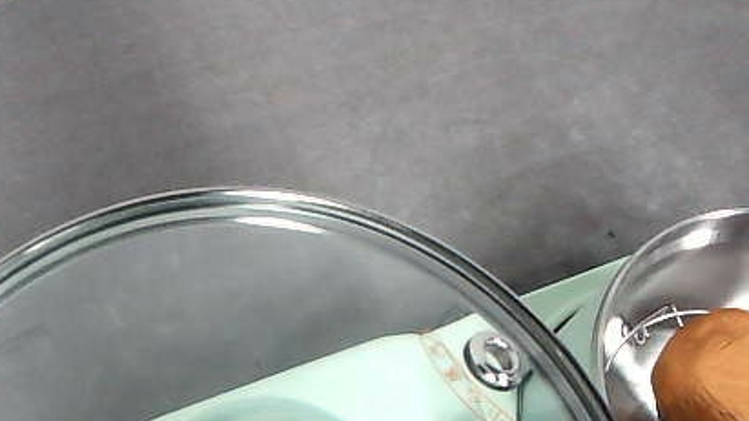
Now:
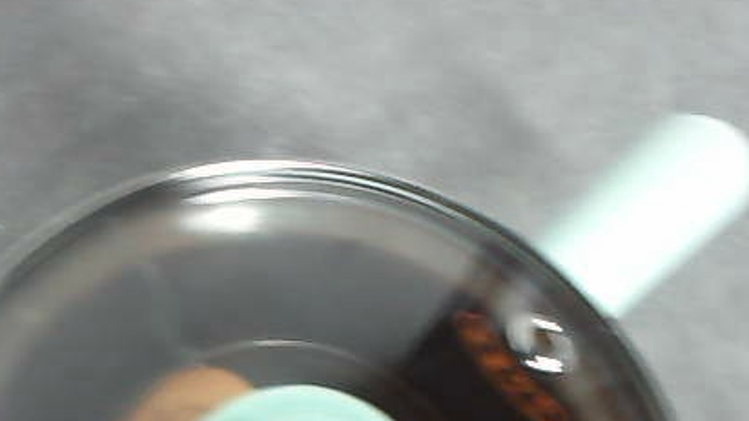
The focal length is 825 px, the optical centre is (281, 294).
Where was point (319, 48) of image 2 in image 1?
[688, 145]
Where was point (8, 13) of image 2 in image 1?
[480, 80]
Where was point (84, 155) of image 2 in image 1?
[525, 183]
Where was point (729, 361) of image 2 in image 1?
out of view
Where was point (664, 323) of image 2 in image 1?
out of view
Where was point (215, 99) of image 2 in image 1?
[615, 164]
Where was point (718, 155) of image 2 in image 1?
out of view
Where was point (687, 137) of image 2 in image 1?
out of view
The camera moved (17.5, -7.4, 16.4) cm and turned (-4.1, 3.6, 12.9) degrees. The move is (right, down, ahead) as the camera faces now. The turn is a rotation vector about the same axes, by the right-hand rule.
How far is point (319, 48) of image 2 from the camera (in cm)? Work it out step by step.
In image 1: (688, 145)
Lens distortion: small
With the camera's turn undone = (688, 145) rotated by (4.1, -3.6, -12.9) degrees = (584, 7)
Parallax in x = 584 − 319 = 265 px
Pixels from centre = 584 − 281 = 303 px
Depth = (focal length × move right − pixels from centre × move ahead) ÷ parallax = (825 × 17.5 − 303 × 16.4) ÷ 265 = (14437.5 − 4969.2) ÷ 265 = 9468.3 ÷ 265 = 35.7 cm
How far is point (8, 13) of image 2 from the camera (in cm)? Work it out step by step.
In image 1: (480, 80)
Lens distortion: small
With the camera's turn undone = (480, 80) rotated by (4.1, -3.6, -12.9) degrees = (370, -15)
Parallax in x = 370 − 8 = 362 px
Pixels from centre = 370 − 281 = 89 px
Depth = (focal length × move right − pixels from centre × move ahead) ÷ parallax = (825 × 17.5 − 89 × 16.4) ÷ 362 = (14437.5 − 1459.6) ÷ 362 = 12977.9 ÷ 362 = 35.9 cm
